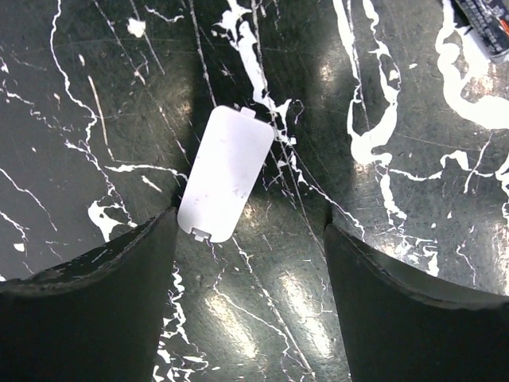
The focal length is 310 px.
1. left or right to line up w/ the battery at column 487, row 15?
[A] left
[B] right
[B]
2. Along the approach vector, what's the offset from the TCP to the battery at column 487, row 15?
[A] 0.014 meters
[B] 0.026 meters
[B]
